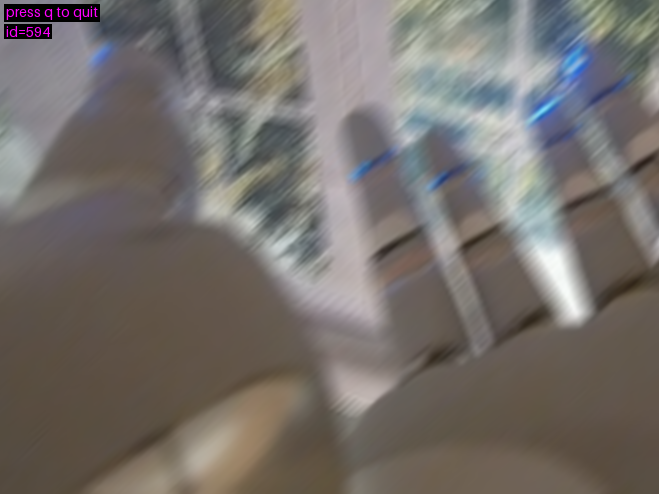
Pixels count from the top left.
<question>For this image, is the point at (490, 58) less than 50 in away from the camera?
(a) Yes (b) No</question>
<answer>(a)</answer>
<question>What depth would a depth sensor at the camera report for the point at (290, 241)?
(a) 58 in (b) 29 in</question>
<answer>(b)</answer>
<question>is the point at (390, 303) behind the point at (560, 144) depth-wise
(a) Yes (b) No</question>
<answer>(b)</answer>
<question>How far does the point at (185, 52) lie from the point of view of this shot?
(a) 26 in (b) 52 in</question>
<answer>(a)</answer>
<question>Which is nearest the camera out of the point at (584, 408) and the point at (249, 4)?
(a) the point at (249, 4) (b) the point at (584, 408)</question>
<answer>(b)</answer>
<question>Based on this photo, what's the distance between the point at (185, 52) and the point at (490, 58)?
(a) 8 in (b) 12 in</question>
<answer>(b)</answer>
